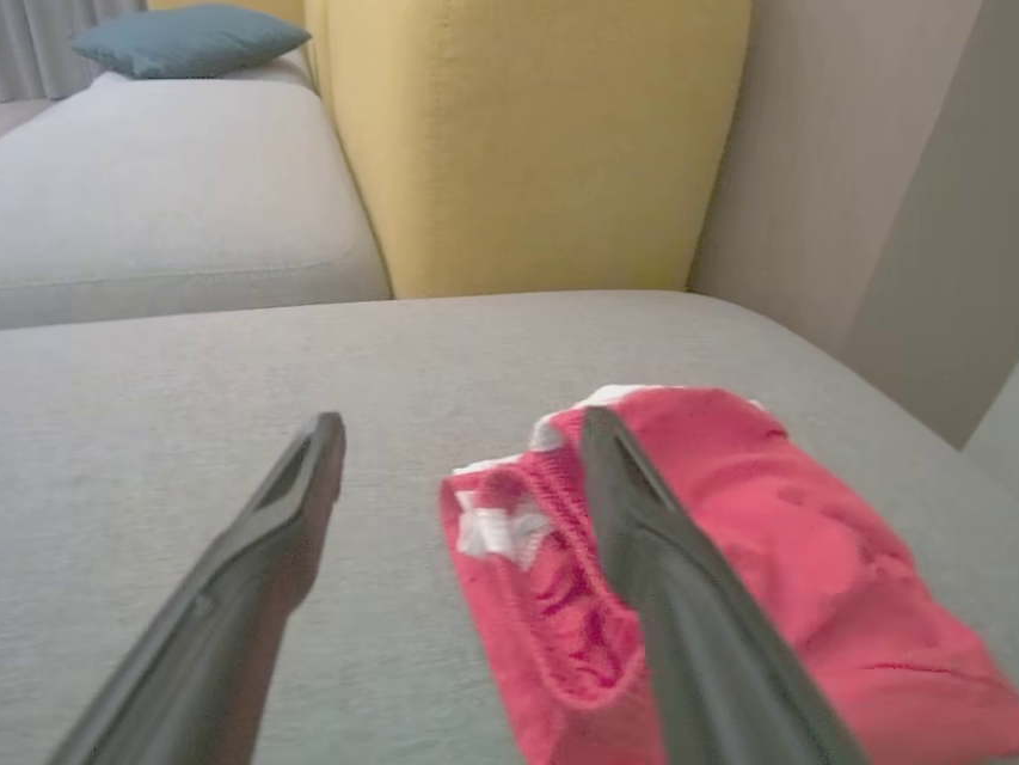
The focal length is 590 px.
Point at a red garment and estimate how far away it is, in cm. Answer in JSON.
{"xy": [913, 683], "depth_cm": 15.7}
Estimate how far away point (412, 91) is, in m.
0.50
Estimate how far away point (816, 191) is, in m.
0.48
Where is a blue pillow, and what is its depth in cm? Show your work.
Pixel: (207, 40)
Endpoints: (85, 57), (299, 28)
Apparent size = √((299 − 85)² + (57 − 28)²) = 216 px
Real size ≈ 55.5 cm
Depth = focal length × real size / apparent size = 590 × 55.5 / 216 = 151.6 cm
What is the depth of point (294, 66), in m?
1.73
